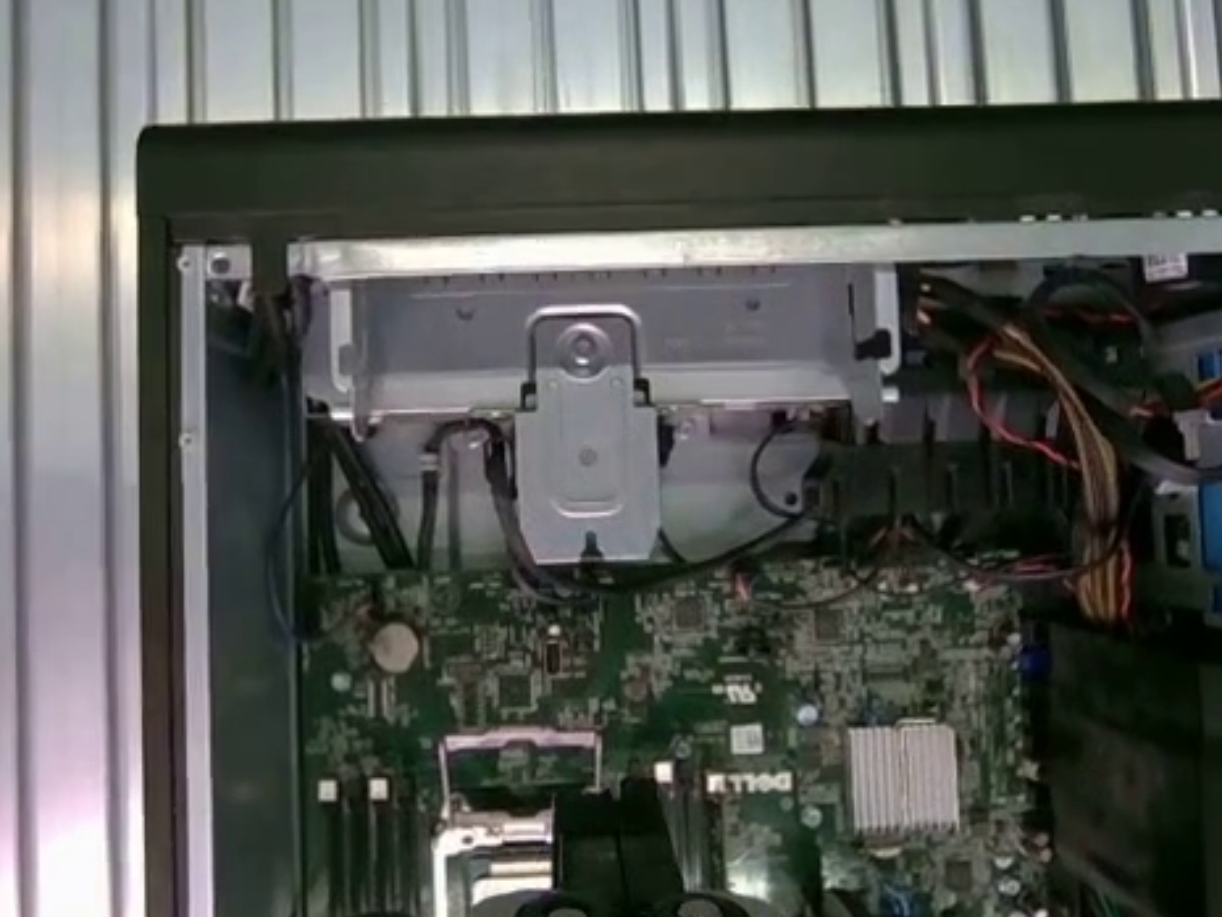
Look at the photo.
In three-dimensional space, how far apart are the metal bracket near (589, 492) and the motherboard near (823, 721)? A rough figure will do. about 6 inches
How about the metal bracket near (589, 492), does it exceed 3.5 inches across? no
what length is the metal bracket near (589, 492)
A rough figure will do. about 3 inches
Can you see whether the motherboard near (823, 721) or the metal bracket near (589, 492) is farther from the camera? the motherboard
